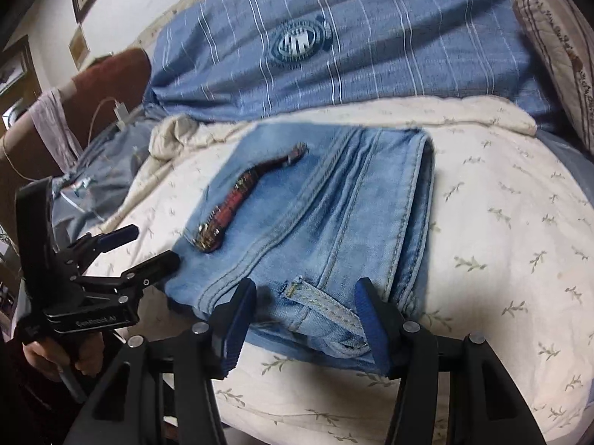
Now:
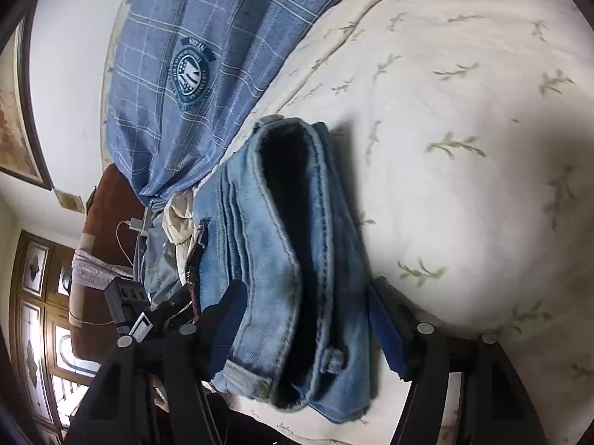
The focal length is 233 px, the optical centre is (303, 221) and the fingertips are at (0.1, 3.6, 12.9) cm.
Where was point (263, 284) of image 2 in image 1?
[359, 227]
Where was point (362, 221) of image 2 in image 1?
[432, 227]
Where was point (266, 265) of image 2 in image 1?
[371, 211]
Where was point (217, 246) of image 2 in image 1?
[311, 172]
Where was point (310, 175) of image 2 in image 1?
[424, 179]
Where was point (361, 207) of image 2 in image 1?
[433, 219]
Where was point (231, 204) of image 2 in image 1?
[358, 155]
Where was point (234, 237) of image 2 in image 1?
[345, 178]
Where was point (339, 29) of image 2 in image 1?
[443, 117]
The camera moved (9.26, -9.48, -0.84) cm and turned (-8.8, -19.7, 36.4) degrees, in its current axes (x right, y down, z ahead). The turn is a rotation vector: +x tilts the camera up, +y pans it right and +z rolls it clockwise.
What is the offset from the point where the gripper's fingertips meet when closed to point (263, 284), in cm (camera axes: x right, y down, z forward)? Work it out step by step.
Same point in image 1: (359, 227)
Lens distortion: small
Corrected for the turn = (359, 227) rotated by (8.8, 19.7, -36.4) degrees = (430, 123)
Shift in x = 430 - 263 = 167 px
Pixels from centre = 430 - 303 = 127 px
Depth = (focal length · move right - pixels from centre · move ahead) / shift = (233 · 9.26 - 127 · (-0.84)) / 167 = (2157.58 - (-106.68)) / 167 = 2264.26 / 167 = 13.6 cm
Right of the camera ≈ -2.4 cm
Down from the camera ≈ 3.9 cm
From the fingertips = (right, down, depth) - fingertips = (-2.4, 3.9, 13.6) - (0.1, 3.6, 12.9) = (-2.5, 0.3, 0.7) cm
Between the fingers? maybe
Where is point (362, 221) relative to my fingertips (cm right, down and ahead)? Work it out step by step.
Same point in image 1: (432, 227)
Lens distortion: too large to triangulate
Depth by eye ≈ 12.5 cm
Right of the camera = (x - centre x) · depth / focal length = (362 - 303) · 12.5 / 233 = 3.2 cm
Down from the camera = (y - centre y) · depth / focal length = (221 - 221) · 12.5 / 233 = 0.0 cm
From the fingertips = (right, down, depth) - fingertips = (3.2, 0.0, 12.5) - (0.1, 3.6, 12.9) = (3.1, -3.6, -0.4) cm
Between the fingers? no
